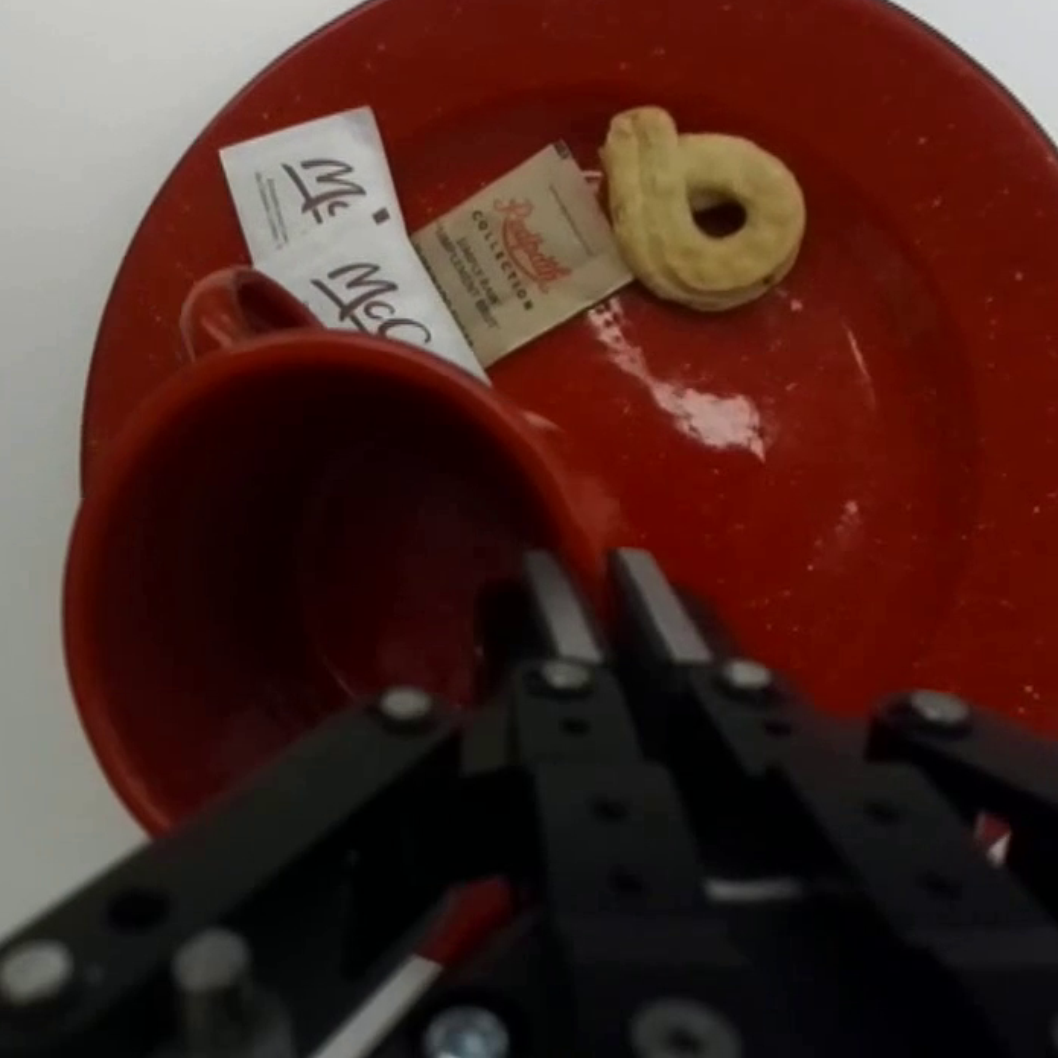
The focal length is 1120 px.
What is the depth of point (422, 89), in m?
0.287
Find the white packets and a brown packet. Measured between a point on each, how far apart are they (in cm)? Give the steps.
White packets: pixel (369, 274), depth ≈ 29.3 cm
Brown packet: pixel (524, 250), depth ≈ 29.4 cm
Difference across the image ≈ 4.1 cm
Depth difference = 29.4 - 29.3 = 0.1 cm
Straight-line distance = √(difference across the image² + depth difference²) = √(4.1² + 0.1²) = 4.1 cm
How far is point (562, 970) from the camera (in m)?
0.082
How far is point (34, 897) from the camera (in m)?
0.342
